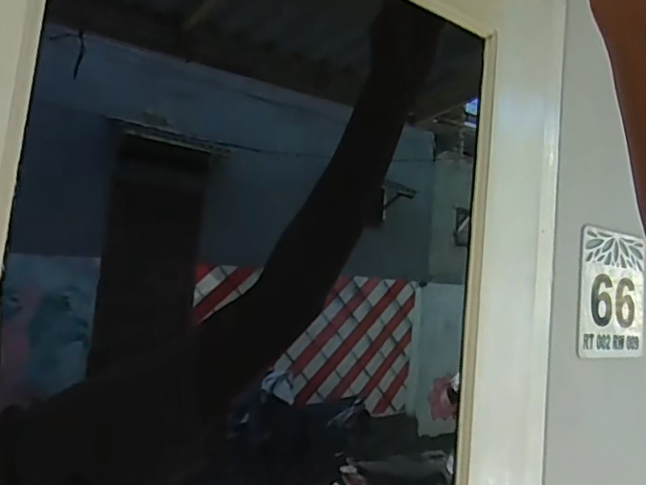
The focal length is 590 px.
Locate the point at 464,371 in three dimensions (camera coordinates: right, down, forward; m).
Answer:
(0.130, 0.116, 0.524)

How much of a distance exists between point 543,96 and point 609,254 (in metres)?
0.214

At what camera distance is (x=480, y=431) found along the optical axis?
0.523 metres

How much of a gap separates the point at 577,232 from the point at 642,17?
0.982ft

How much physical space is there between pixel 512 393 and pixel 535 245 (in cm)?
14.6

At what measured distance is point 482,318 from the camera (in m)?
0.524

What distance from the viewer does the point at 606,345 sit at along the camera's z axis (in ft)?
2.135

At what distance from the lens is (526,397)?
0.562m

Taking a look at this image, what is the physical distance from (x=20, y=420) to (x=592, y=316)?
2.093 ft

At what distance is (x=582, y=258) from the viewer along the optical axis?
0.638m

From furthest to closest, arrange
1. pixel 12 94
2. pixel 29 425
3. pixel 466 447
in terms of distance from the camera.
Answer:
pixel 29 425 → pixel 466 447 → pixel 12 94

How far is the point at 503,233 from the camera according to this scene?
53.6cm

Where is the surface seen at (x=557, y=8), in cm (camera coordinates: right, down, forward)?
(25.6, -25.5, 60.3)

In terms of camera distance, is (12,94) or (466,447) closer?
(12,94)

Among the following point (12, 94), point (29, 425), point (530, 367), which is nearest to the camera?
point (12, 94)

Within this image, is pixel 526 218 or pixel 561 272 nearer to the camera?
pixel 526 218

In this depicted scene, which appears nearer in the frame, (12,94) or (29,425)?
(12,94)

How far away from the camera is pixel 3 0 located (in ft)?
1.082

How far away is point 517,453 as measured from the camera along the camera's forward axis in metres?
0.557

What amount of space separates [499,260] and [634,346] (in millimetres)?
281

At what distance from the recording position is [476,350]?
52.3 cm

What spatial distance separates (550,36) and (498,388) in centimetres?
36.2

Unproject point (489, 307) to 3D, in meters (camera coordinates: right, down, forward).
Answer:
(0.155, 0.060, 0.527)
